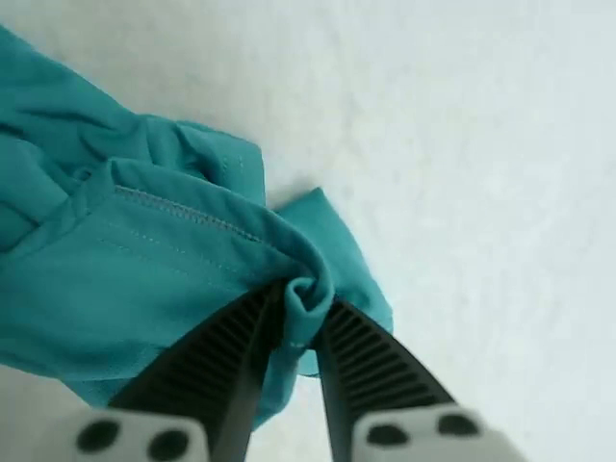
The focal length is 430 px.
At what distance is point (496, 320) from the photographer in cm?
19.1

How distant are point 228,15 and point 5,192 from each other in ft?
0.32

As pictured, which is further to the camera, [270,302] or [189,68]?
[189,68]

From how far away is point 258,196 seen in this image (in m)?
0.16

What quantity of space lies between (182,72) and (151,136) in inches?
1.28

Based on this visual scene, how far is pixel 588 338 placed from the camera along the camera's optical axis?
19.3 centimetres

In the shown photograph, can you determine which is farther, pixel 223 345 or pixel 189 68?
pixel 189 68

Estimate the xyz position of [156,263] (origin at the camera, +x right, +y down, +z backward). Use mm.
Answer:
(-53, 10, -141)

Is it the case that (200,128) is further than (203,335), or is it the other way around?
(200,128)

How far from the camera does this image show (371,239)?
0.596 feet

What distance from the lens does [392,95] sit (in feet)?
0.55

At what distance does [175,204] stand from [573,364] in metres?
0.18

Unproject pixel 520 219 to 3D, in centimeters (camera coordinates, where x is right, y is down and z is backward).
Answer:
(8.3, -0.5, -18.1)

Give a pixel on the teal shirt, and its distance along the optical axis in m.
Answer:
[125,260], 0.140 m

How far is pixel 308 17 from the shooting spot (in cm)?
16.0

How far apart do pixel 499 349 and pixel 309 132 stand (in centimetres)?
12.7

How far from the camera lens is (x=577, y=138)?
17.3cm

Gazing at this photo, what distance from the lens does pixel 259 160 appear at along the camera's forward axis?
0.16 m
